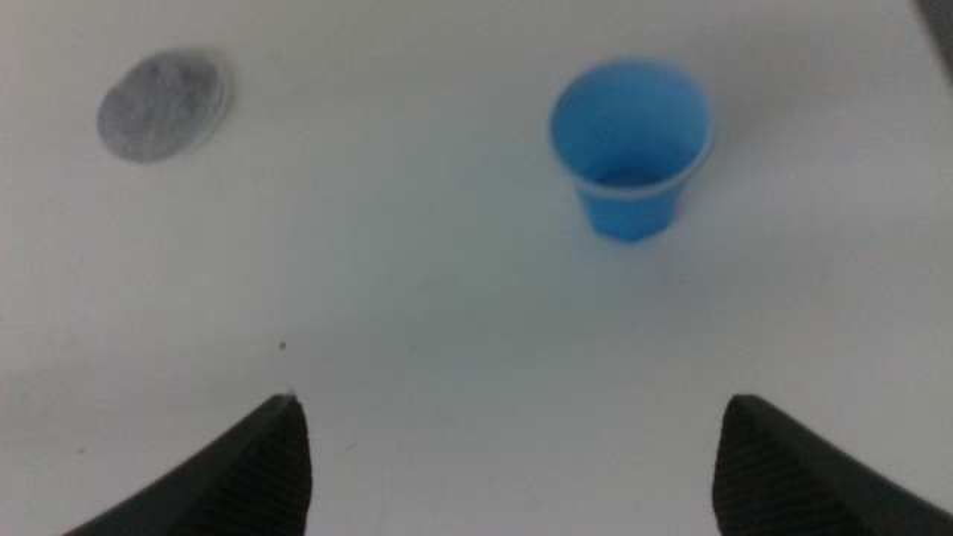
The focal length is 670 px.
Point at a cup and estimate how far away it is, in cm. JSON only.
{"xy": [633, 116], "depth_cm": 32.1}
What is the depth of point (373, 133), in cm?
41.1
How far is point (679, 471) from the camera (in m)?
0.303
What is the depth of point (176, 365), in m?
0.376
